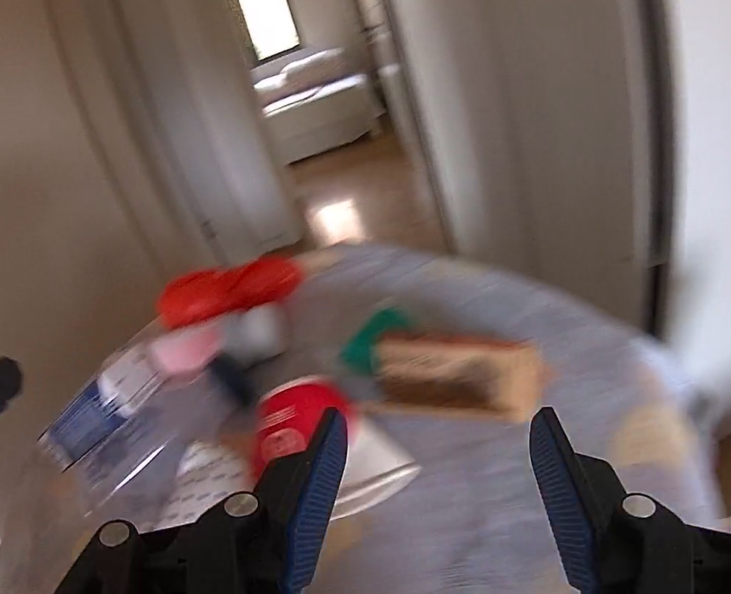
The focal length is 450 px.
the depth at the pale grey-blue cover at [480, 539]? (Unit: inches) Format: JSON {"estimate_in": 7.3}
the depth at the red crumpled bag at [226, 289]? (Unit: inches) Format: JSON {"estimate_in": 14.1}
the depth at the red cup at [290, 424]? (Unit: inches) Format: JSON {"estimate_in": 9.3}
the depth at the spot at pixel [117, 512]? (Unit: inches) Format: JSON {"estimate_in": 9.6}
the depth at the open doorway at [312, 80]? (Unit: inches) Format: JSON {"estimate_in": 161.9}
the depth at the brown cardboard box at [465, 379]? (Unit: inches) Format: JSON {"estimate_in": 9.0}
